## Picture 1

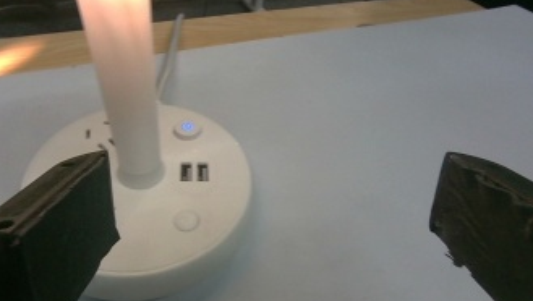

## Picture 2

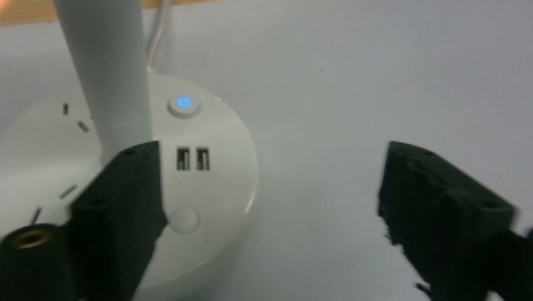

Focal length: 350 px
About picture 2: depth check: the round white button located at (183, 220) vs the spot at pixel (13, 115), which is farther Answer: spot at pixel (13, 115)
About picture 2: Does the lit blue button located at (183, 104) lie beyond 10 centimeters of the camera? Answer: Yep
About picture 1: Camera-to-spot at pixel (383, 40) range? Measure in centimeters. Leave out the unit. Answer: 39.1
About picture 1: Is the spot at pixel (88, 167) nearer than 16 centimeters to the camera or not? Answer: Yep
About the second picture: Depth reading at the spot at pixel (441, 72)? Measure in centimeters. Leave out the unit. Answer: 28.6
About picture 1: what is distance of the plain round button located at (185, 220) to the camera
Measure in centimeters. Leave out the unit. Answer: 16.3
